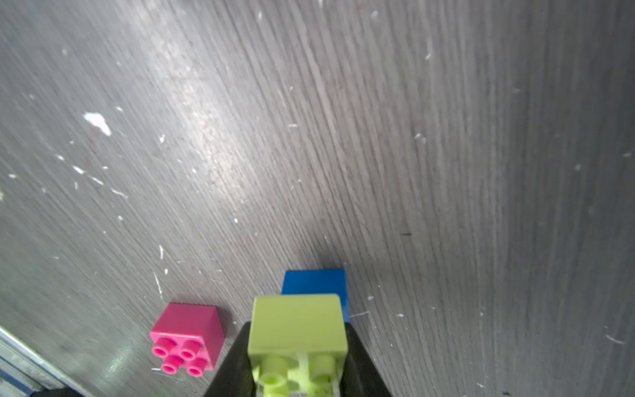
closer to camera: the point at (179, 74) or the blue brick at (314, 280)? Tell me briefly. The point at (179, 74) is in front.
Which sits in front relative to the camera, the point at (446, 9) or the point at (263, 168)? Tell me briefly. The point at (446, 9) is nearer the lens.
Given 19 centimeters, is the point at (514, 91) nearer the camera than that? Yes.
Of the point at (315, 59) and the point at (118, 216), which is a longer way from the camera? Tell me briefly. That would be the point at (118, 216).
The point at (179, 74) is how far from the blue brick at (314, 280), in centimetres? Tell me briefly. approx 10.1 centimeters
How far away does the point at (343, 166) sit from the point where this was shot, in centimetres? Tell me briefly. Estimated at 9.7 centimeters.
Let me check the distance from the point at (343, 166) to the point at (263, 168). I need it in centimetres. Tell me briefly. My estimate is 3.4 centimeters.
The point at (514, 91) to the point at (315, 59), how far, in centimetres? Tell me briefly. ~6.8 centimeters
